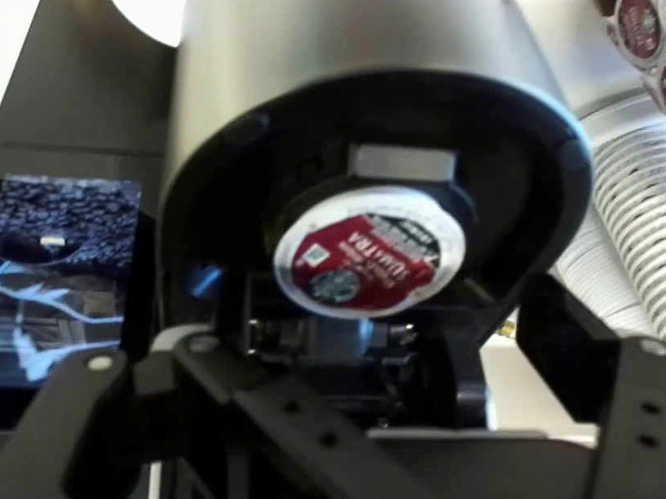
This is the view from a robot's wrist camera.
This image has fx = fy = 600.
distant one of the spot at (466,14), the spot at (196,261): the spot at (196,261)
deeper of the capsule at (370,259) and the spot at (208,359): the capsule at (370,259)
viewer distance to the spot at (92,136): 257 mm
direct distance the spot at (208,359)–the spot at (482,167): 90 mm
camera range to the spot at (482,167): 161 mm
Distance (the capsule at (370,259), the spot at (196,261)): 53 mm
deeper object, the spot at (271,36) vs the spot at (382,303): the spot at (382,303)
